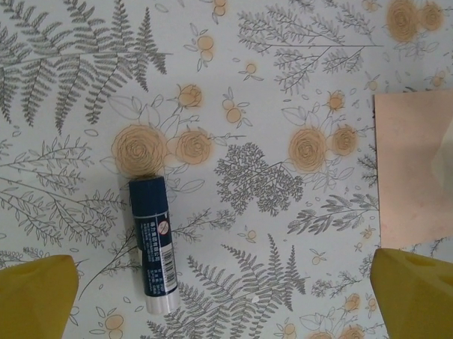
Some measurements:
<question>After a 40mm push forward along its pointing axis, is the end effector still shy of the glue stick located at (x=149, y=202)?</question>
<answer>Yes</answer>
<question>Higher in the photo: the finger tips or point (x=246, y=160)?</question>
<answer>Point (x=246, y=160)</answer>
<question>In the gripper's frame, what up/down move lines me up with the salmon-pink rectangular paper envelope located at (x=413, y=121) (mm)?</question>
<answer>Down by 21mm</answer>
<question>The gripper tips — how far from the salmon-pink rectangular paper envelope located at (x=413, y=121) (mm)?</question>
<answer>291mm</answer>
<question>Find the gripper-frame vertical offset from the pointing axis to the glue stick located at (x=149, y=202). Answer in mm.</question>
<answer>Down by 40mm</answer>
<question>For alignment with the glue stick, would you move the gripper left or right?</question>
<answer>Left</answer>
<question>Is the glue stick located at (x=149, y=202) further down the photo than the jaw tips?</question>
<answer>No</answer>
